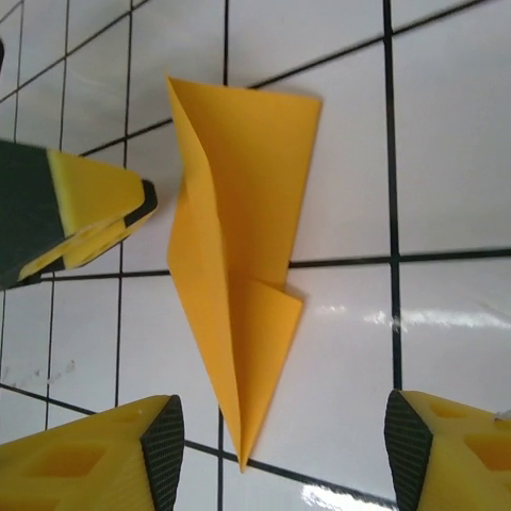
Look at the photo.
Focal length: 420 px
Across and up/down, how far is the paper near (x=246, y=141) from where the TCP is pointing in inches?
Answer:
left 0.7 in; up 1.1 in
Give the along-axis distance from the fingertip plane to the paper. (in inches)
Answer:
6.3 in
